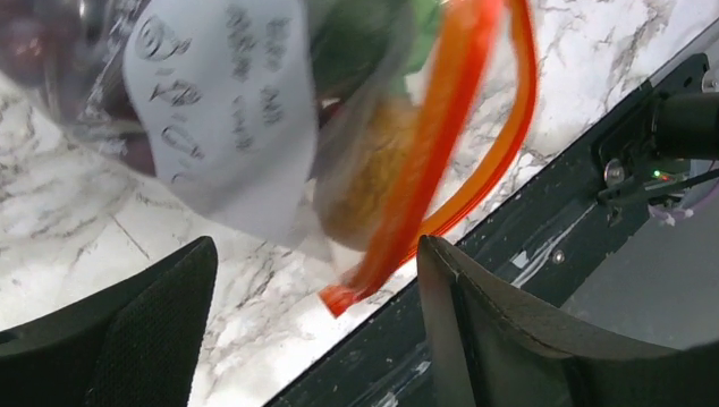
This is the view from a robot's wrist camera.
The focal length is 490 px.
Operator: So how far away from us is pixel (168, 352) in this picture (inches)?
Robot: I'd estimate 4.1 in.
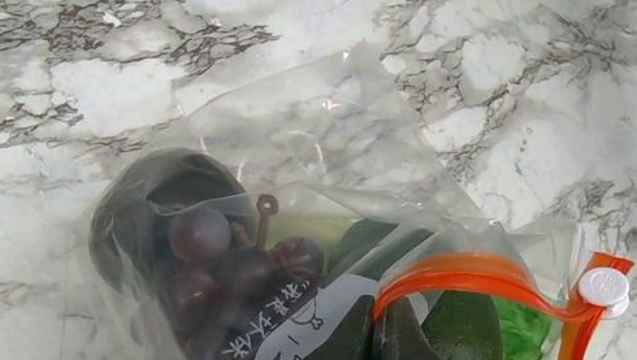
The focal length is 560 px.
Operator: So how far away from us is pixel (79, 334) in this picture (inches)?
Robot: I'd estimate 11.3 in.
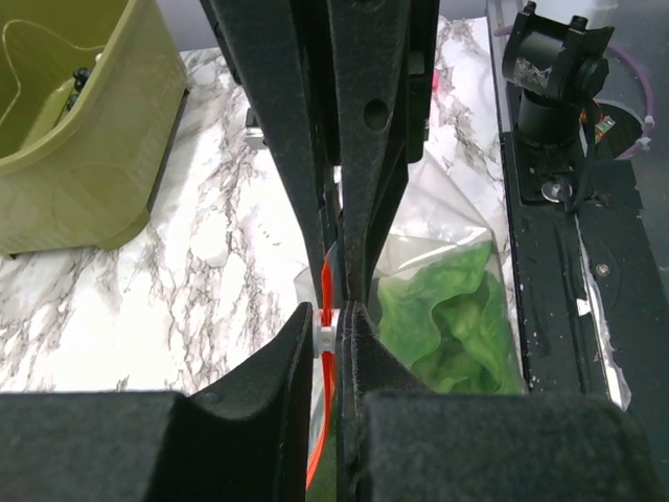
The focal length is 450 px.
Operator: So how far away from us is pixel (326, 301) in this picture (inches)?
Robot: I'd estimate 5.8 in.
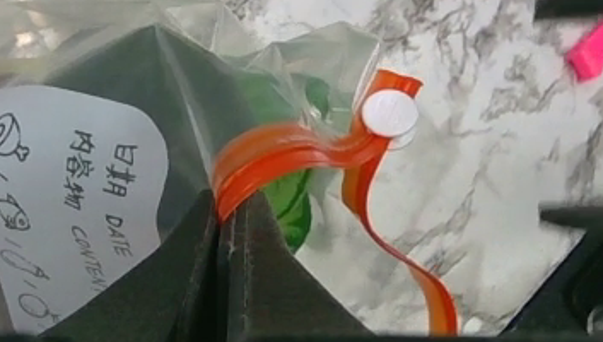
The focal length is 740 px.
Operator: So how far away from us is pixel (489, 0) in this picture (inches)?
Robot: I'd estimate 20.8 in.
